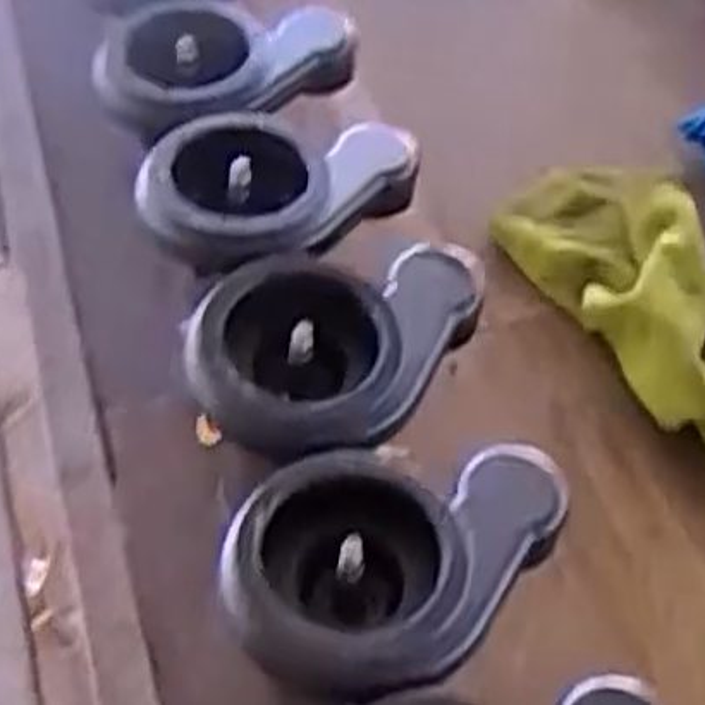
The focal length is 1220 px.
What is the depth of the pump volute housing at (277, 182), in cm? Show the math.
Edge pixels: (136, 210), (420, 155)
Real span ≈ 17.0 cm
Span in pixels = sqrt((420 - 136)^2 + (210 - 155)^2) = 289 px
Distance from the camera = focal length * real span / span in pixels = 1220 * 17.0 / 289 = 71.8 cm
